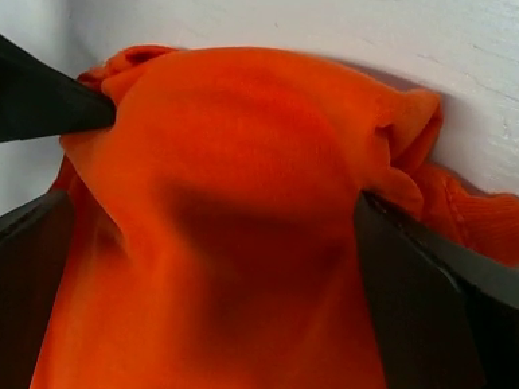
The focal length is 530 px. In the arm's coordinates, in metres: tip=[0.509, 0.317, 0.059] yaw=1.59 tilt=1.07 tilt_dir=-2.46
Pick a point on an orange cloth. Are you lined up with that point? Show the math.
Orange cloth: pixel (210, 335)
Where the gripper would land if lowered straight down: (263, 194)
Error right in the image ≈ -0.006 m
Error up in the image ≈ -0.044 m
Image right, in the arm's axes = (cos(yaw), sin(yaw)) = (cos(1.59), sin(1.59)) = (-0.019, 1.000)
Image up, in the arm's axes = (-sin(yaw), cos(yaw)) = (-1.000, -0.019)
Move = error right × image right + error up × image up = -0.006 × (-0.019, 1.000) + (-0.044) × (-1.000, -0.019) = (0.044, -0.005) m
New position = tip + move = (0.509, 0.317) + (0.044, -0.005) = (0.553, 0.312) m
Length of the move = √(0.044² + (-0.005)²) = 0.044 m
Lined up (within 0.02 m)? 0.044 ≥ 0.02, so no
